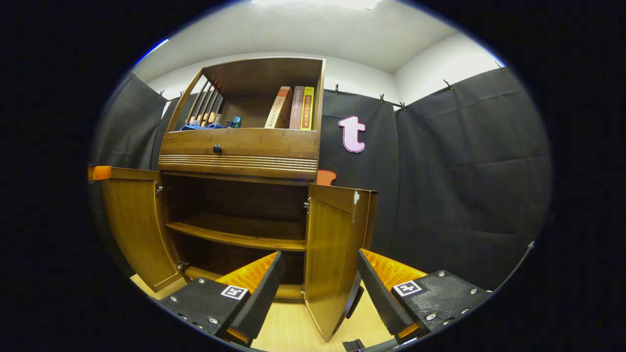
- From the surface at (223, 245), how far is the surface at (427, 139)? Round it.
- About 161 centimeters, straight-line.
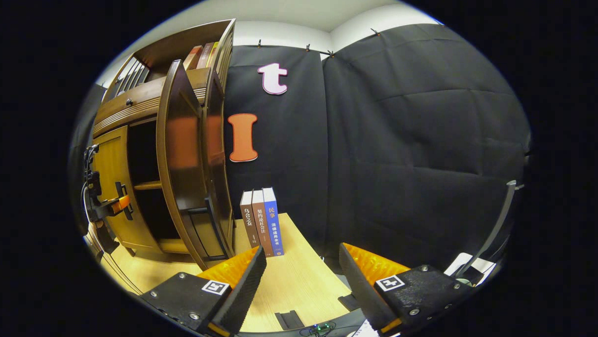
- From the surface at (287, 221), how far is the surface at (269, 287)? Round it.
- About 53 centimeters, straight-line.
